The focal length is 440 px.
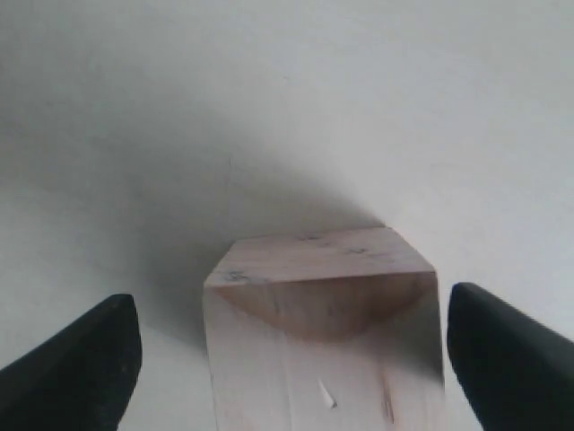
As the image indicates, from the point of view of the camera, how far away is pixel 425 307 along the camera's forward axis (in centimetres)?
11.4

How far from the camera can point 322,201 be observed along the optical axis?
0.176 meters

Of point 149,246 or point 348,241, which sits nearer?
point 348,241

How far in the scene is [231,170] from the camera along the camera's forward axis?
6.91 inches

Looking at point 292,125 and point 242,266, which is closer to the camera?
point 242,266

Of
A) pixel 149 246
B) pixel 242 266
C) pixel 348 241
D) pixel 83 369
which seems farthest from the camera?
pixel 149 246

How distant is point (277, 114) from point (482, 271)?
0.335 feet

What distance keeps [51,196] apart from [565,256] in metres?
0.205

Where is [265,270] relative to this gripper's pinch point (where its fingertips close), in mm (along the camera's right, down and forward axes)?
(-7, -13, 6)

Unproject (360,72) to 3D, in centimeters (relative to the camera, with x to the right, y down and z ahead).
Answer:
(2.9, -4.8, 16.9)

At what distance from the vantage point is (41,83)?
174 millimetres

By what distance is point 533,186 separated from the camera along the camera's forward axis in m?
0.172

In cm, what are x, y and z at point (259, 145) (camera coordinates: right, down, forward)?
(-1.0, -2.1, 17.4)

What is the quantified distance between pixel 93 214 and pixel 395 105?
0.127 metres

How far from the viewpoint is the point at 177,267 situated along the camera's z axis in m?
0.181

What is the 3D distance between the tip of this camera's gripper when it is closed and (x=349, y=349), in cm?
1.7

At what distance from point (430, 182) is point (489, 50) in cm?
5.3

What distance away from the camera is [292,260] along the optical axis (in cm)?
13.5

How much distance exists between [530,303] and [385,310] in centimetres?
9.6

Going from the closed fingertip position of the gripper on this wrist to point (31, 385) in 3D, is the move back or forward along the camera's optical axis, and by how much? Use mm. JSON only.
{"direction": "back", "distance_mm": 44}

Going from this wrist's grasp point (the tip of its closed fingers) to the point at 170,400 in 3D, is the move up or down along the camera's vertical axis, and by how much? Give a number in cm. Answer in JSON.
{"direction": "down", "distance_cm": 5.2}

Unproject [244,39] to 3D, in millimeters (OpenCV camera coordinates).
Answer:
(-16, -61, 169)

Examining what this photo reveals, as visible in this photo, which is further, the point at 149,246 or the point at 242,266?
the point at 149,246

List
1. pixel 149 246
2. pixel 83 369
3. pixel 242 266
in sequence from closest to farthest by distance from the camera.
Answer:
1. pixel 83 369
2. pixel 242 266
3. pixel 149 246

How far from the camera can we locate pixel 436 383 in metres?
0.116

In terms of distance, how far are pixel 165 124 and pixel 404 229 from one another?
10.3 cm

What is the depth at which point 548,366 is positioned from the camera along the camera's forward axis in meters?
0.078
